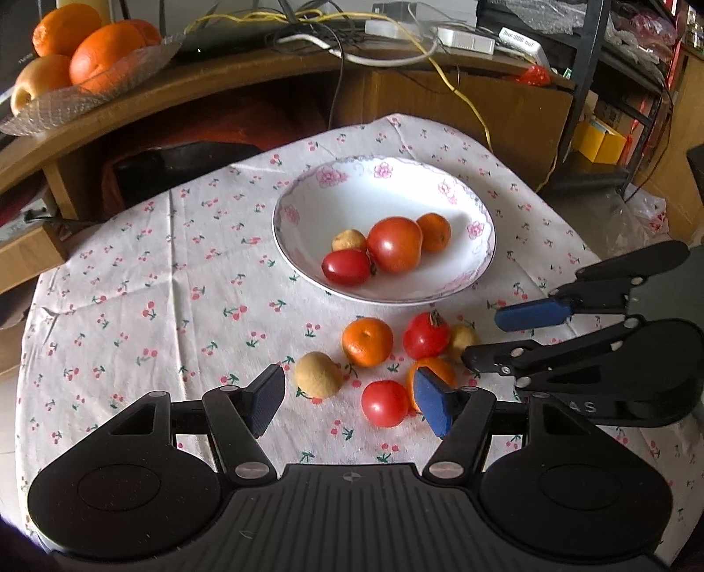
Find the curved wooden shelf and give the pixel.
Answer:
[263, 71]

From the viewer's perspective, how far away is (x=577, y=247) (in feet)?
0.939

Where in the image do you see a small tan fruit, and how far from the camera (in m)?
(348, 240), 0.243 m

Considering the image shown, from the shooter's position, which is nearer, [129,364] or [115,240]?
[129,364]

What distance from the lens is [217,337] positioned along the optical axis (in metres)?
0.223

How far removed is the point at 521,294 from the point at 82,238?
46.1cm

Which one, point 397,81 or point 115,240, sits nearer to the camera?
point 115,240

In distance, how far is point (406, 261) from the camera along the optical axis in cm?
23.2

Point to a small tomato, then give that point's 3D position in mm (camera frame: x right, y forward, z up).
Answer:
[346,267], at (-3, 226, 20)

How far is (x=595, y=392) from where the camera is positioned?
0.092m

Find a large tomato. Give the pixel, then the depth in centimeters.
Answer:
[394, 244], 22.9 centimeters

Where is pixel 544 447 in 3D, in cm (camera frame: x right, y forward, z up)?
(4.4, 6.0, -3.4)

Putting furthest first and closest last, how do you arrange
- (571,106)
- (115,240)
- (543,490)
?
(571,106), (115,240), (543,490)

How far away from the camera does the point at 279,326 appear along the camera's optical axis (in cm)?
23.1

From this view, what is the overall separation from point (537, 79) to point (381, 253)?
0.459m

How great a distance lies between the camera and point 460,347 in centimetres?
20.2

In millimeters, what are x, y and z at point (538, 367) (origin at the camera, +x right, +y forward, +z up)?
(89, 136, -33)

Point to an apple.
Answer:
(45, 78)

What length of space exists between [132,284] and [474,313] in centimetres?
29.2

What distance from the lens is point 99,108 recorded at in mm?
210

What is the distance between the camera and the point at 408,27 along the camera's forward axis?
0.396m

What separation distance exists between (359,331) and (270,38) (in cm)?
35.7

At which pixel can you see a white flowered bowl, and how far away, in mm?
(455, 184), 287 mm
